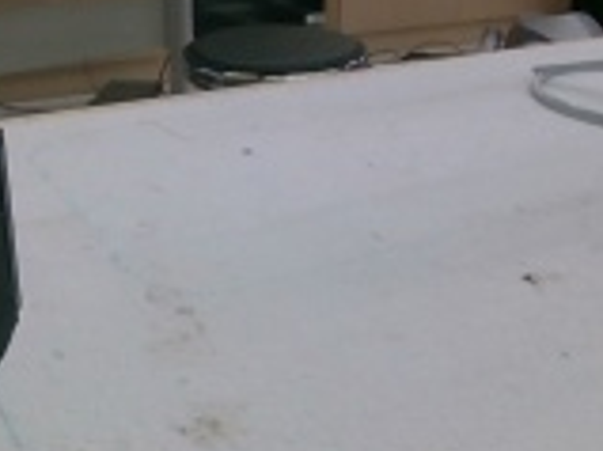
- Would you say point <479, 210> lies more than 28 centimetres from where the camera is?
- yes
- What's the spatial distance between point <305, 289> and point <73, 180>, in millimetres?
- 136 millimetres
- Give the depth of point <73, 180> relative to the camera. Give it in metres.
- 0.362 metres
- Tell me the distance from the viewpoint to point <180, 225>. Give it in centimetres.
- 32.4 centimetres
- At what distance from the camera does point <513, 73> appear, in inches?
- 21.7 inches
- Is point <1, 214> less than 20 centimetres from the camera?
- yes
